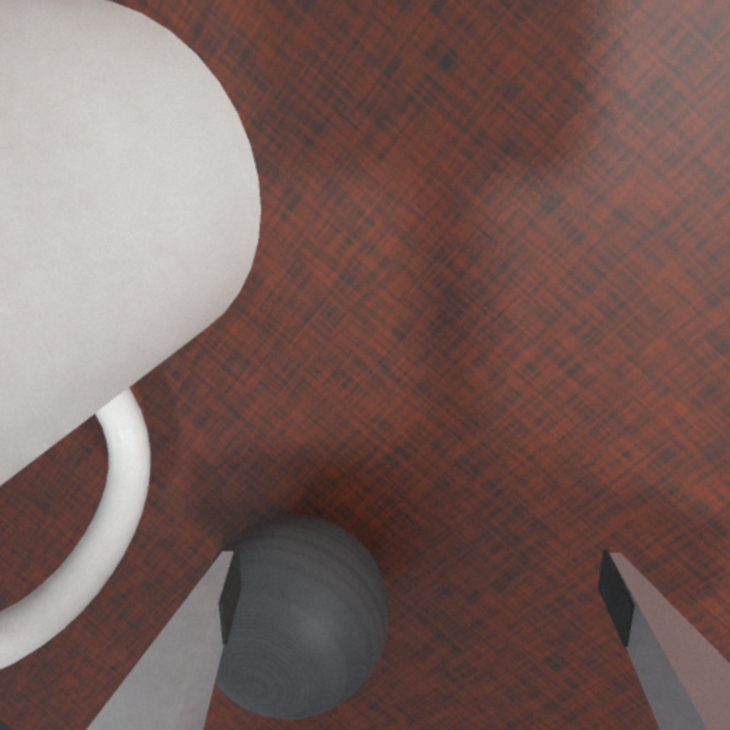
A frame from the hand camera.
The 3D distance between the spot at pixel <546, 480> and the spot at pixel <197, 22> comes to 136 mm.
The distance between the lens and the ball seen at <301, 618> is 165 mm.
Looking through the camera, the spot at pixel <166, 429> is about 208 mm away.
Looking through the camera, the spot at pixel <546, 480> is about 182 mm away.
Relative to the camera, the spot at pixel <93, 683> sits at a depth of 266 mm.
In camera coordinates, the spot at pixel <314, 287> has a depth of 178 mm.
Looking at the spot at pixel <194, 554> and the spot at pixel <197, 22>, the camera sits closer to the spot at pixel <197, 22>.
